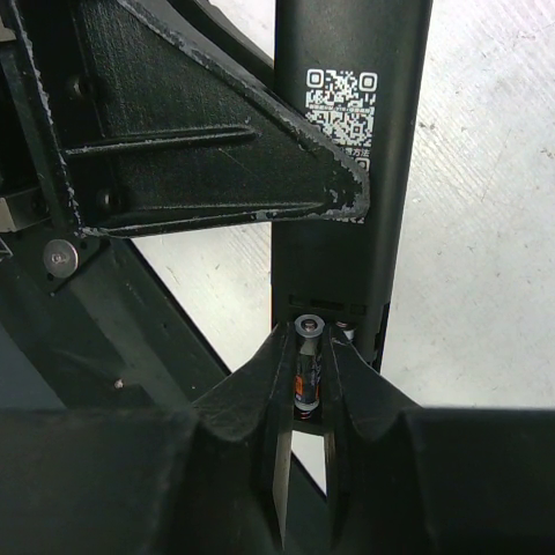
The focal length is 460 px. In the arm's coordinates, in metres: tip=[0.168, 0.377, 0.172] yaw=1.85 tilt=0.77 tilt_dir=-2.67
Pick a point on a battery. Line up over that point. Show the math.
Battery: at (310, 326)
Where the gripper would land: (358, 274)
Offset right in the picture ≈ 0.001 m
Offset up in the picture ≈ 0.003 m
Picture right, in the arm's axes = (cos(yaw), sin(yaw)) = (cos(1.85), sin(1.85)) = (-0.276, 0.961)
Picture up, in the arm's axes = (-sin(yaw), cos(yaw)) = (-0.961, -0.276)
Move = offset right × picture right + offset up × picture up = 0.001 × (-0.276, 0.961) + 0.003 × (-0.961, -0.276) = (-0.003, 0.000) m
Target = tip + move = (0.168, 0.377) + (-0.003, 0.000) = (0.165, 0.377) m
Length of the move = √((-0.003)² + 0.000²) = 0.003 m
Already lined up (within 0.02 m)? 0.003 < 0.02, so yes
